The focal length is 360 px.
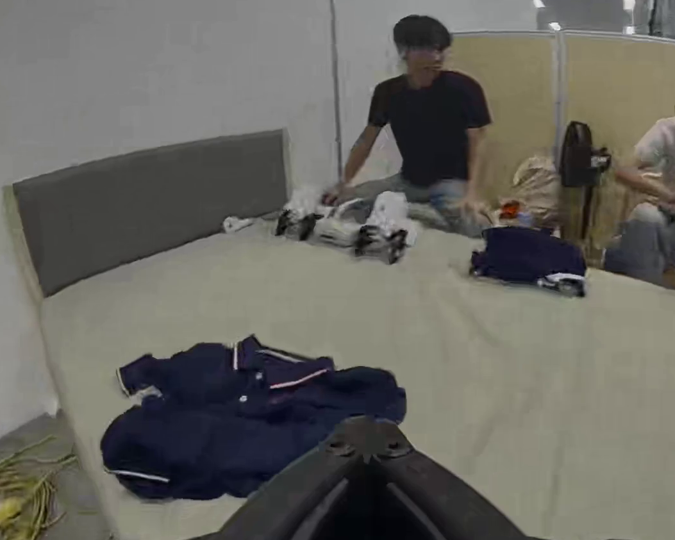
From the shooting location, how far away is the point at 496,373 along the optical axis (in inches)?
21.64

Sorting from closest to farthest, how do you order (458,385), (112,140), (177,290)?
1. (458,385)
2. (177,290)
3. (112,140)

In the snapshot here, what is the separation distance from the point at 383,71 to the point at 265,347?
2027 millimetres

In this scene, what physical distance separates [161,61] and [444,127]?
1.148 m

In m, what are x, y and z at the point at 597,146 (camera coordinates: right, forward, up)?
(1.328, 1.489, 0.645)

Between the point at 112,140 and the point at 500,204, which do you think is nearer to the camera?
the point at 112,140

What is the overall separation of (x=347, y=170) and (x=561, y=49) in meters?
1.355

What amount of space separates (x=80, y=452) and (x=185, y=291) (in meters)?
0.559

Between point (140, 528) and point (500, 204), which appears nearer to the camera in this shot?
point (140, 528)

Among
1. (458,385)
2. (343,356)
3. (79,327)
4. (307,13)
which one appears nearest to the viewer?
(458,385)

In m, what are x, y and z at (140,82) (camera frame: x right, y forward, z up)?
(-0.740, 1.115, 0.684)

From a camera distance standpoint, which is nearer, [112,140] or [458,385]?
[458,385]

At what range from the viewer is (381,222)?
1.059 metres

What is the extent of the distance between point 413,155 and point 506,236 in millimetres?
680

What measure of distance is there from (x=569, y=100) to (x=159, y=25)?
196.1 cm

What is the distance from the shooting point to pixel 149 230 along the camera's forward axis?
1.232 metres

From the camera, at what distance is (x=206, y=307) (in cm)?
85.1

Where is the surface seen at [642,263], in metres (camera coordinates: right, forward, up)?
(0.938, 0.863, 0.020)

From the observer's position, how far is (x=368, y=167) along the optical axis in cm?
212.8

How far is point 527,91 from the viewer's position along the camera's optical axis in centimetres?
168.9

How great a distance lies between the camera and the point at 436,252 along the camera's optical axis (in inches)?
42.55

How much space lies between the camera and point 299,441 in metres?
0.428

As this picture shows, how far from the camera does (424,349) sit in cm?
63.4
